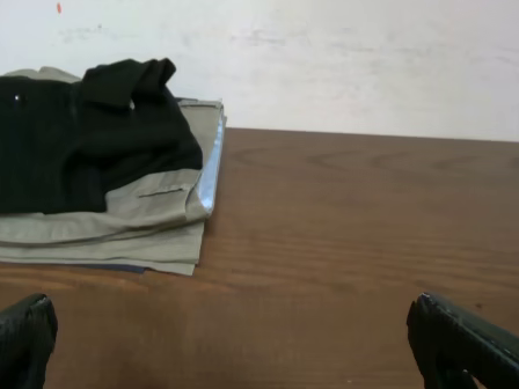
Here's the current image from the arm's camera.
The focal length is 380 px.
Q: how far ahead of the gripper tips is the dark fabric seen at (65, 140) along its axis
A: 247 millimeters
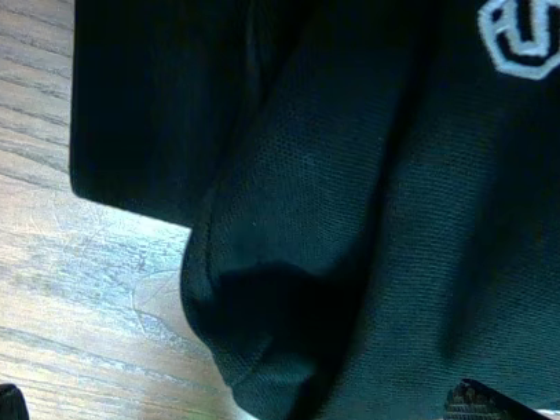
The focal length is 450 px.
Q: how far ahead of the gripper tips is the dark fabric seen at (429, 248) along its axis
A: 41 millimeters
